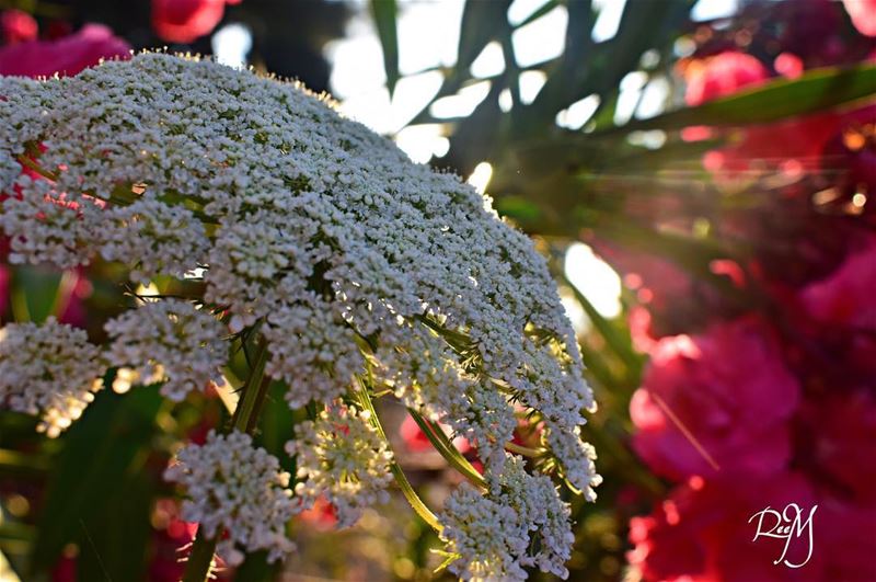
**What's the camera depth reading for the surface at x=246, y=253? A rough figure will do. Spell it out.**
fifteen centimetres

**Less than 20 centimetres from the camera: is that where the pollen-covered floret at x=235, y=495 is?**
yes

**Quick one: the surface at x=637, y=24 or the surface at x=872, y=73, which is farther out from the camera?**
the surface at x=637, y=24

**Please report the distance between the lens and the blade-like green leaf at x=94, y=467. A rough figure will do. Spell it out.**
twenty-four centimetres

